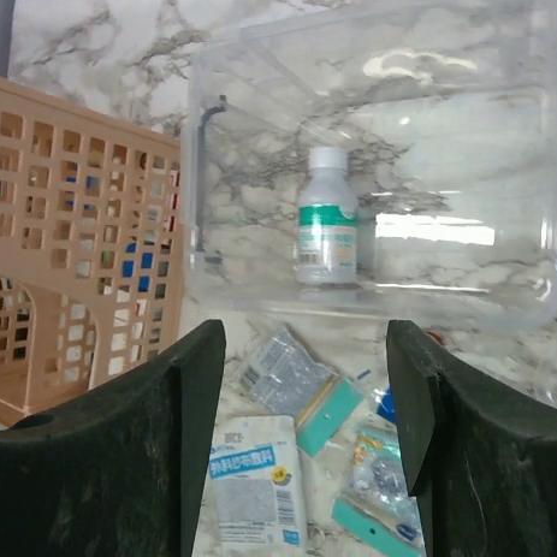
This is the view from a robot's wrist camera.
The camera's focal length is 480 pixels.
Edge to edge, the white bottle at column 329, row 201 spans 4.2 cm.
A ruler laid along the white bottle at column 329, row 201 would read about 10.0 cm.
